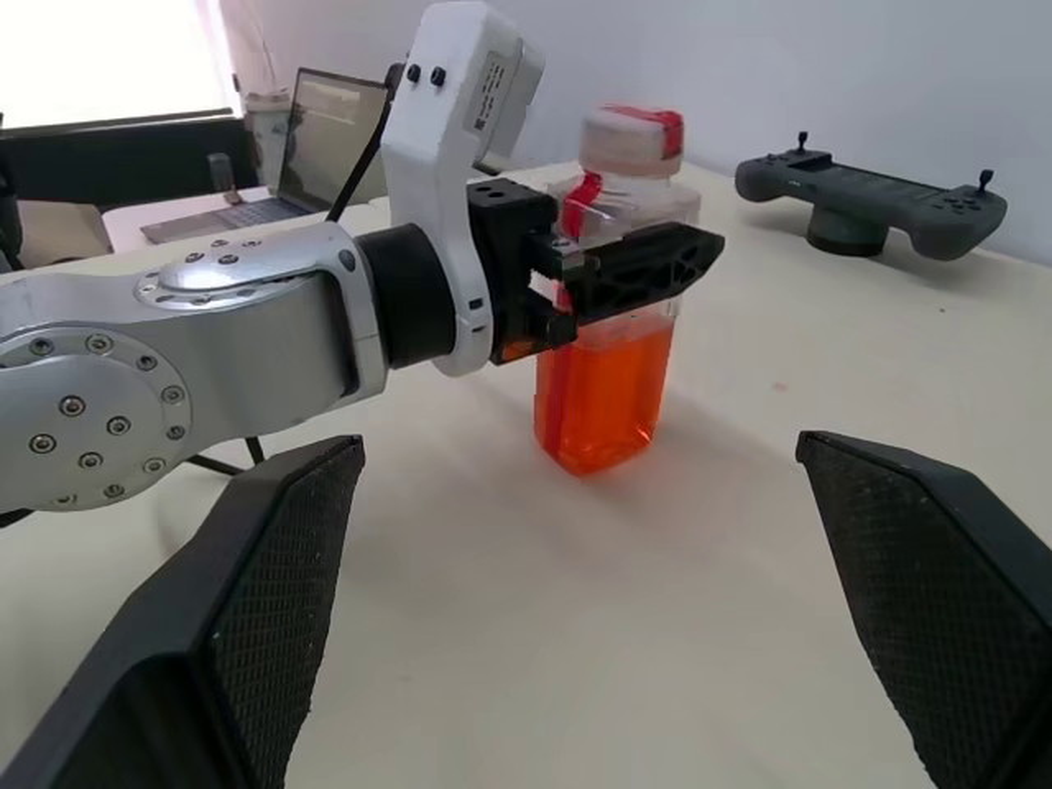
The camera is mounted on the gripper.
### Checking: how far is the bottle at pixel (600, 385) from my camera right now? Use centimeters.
The bottle at pixel (600, 385) sits about 29.4 centimeters away.

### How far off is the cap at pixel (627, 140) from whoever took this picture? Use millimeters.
I'd estimate 254 millimeters.

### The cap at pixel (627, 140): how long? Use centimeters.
About 4.1 centimeters, I think.

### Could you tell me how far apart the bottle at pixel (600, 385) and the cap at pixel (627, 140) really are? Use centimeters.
Close to 10.4 centimeters.

